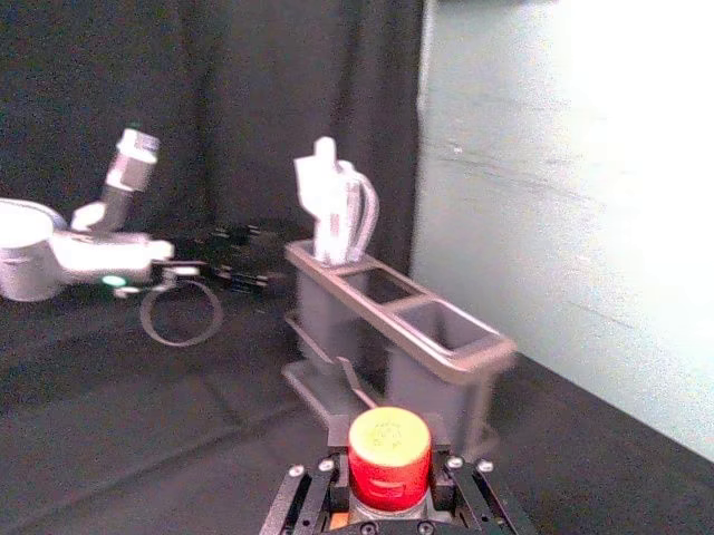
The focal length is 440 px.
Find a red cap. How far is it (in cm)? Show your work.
Position in the image: (389, 451)
Edge pixels: (390, 407), (390, 509)
Apparent span = 509 - 407 = 102 px
Real span: about 3.0 cm
Distance = focal length * real span / apparent span = 440 * 3.0 / 102 = 12.9 cm
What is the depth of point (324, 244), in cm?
42.1
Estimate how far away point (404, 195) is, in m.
1.058
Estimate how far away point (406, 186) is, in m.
1.050
